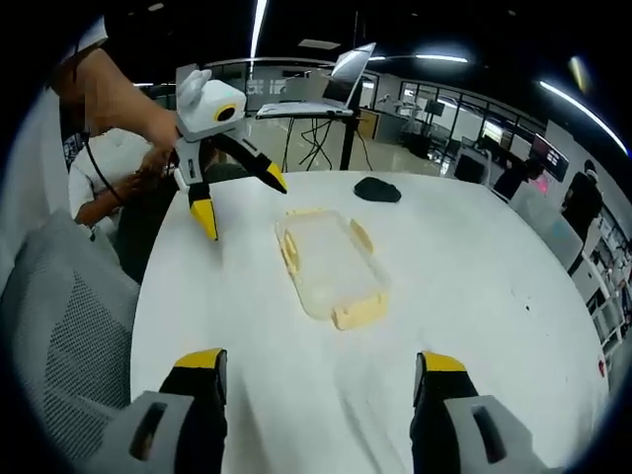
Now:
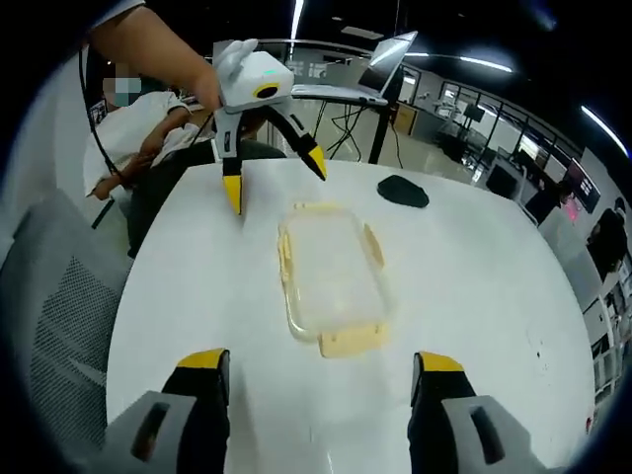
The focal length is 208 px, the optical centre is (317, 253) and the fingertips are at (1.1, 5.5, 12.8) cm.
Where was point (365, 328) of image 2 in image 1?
[370, 300]
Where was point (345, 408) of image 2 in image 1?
[362, 371]
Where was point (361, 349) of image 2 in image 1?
[369, 318]
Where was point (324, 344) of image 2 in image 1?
[338, 317]
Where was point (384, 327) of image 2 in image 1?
[384, 298]
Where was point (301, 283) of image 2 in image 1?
[307, 273]
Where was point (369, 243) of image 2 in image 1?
[358, 235]
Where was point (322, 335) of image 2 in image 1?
[335, 310]
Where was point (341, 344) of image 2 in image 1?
[352, 316]
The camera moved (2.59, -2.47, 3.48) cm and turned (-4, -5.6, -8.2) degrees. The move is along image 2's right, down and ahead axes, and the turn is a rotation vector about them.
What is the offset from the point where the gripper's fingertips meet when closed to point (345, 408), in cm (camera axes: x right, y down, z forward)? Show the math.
Same point in image 1: (362, 371)
Lens distortion: too large to triangulate
Depth by eye ~ 13.8 cm
Right of the camera ~ 2.3 cm
Down from the camera ~ 12.9 cm
From the fingertips = (right, down, depth) - fingertips = (2.3, 12.9, 13.8) - (1.1, 5.5, 12.8) = (1.2, 7.4, 1.0) cm
Would closing now pinch that exact spot? no
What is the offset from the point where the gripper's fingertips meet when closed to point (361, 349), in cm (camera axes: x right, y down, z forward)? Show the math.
Same point in image 1: (369, 318)
Lens distortion: too large to triangulate
Depth by eye ~ 17.5 cm
Right of the camera ~ 4.1 cm
Down from the camera ~ 8.8 cm
From the fingertips = (right, down, depth) - fingertips = (4.1, 8.8, 17.5) - (1.1, 5.5, 12.8) = (3.0, 3.3, 4.7) cm
Would closing now pinch that exact spot? no
